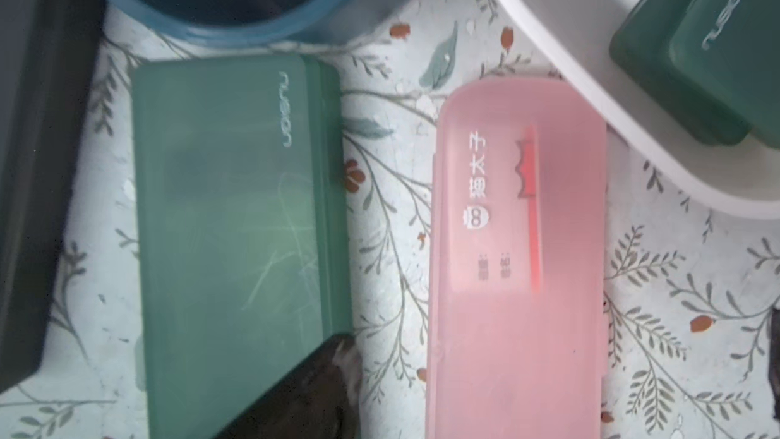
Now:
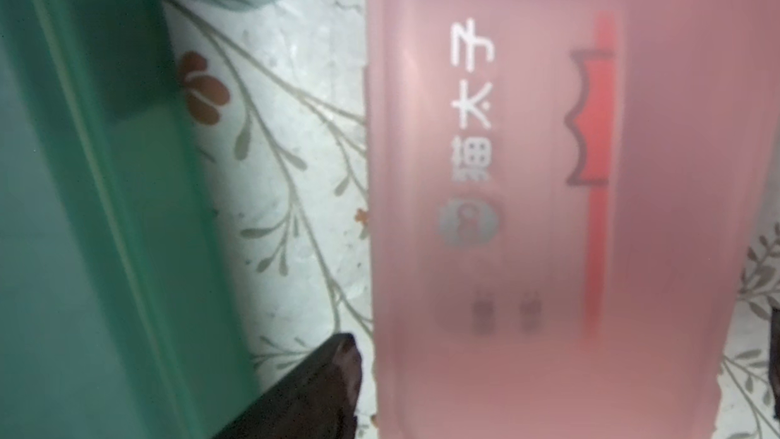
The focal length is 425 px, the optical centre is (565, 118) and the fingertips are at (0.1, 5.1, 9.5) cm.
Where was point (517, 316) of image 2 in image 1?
[499, 267]
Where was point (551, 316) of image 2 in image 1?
[515, 267]
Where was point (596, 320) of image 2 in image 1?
[536, 270]
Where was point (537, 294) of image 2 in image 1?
[508, 254]
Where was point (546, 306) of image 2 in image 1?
[512, 260]
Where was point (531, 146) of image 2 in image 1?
[501, 181]
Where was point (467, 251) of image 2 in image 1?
[475, 232]
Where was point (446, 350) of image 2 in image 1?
[466, 290]
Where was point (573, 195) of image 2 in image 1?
[521, 202]
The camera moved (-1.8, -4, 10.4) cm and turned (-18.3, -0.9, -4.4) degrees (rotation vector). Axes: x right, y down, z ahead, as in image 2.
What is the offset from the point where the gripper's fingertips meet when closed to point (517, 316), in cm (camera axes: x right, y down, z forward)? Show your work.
Same point in image 1: (499, 267)
Lens distortion: small
Without the rotation = (499, 267) rotated by (18.3, 0.9, 4.4) degrees = (504, 121)
Parallax in y = 121 - 316 = -195 px
Pixels from centre = 121 - 118 = 3 px
Depth = (focal length * move down - pixels from centre * move ahead) / parallax = (425 * (-4) - 3 * 10.4) / (-195) = (-1700 - 31.2) / (-195) = -1731.2 / (-195) = 8.9 cm
Right of the camera: about -1.0 cm
Down from the camera: about 3.9 cm
From the fingertips = (right, down, depth) - fingertips = (-1.0, 3.9, 8.9) - (0.1, 5.1, 9.5) = (-1.1, -1.2, -0.6) cm
Would closing now pinch that exact spot? maybe
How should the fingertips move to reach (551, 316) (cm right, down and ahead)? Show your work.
Same point in image 1: (515, 267)
Lens distortion: small
Without the rotation = (515, 267) rotated by (18.3, 0.9, 4.4) degrees = (519, 122)
Parallax in y = 122 - 316 = -194 px
Pixels from centre = 122 - 118 = 4 px
Depth = (focal length * move down - pixels from centre * move ahead) / parallax = (425 * (-4) - 4 * 10.4) / (-194) = (-1700 - 41.6) / (-194) = -1741.6 / (-194) = 9.0 cm
Right of the camera: about -0.3 cm
Down from the camera: about 3.9 cm
From the fingertips = (right, down, depth) - fingertips = (-0.3, 3.9, 9.0) - (0.1, 5.1, 9.5) = (-0.4, -1.2, -0.5) cm
Would closing now pinch that exact spot? maybe
